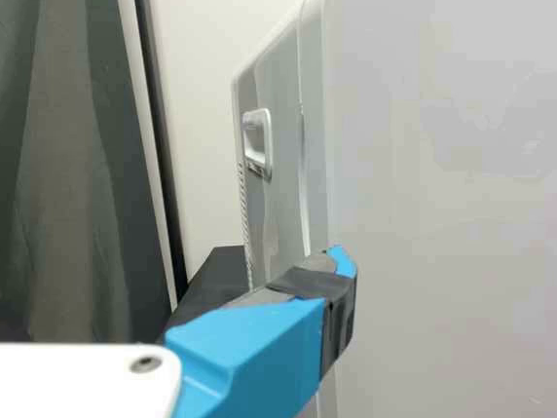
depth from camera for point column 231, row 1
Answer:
43.9 inches.
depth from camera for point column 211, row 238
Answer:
48.3 inches.
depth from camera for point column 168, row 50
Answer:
44.8 inches.
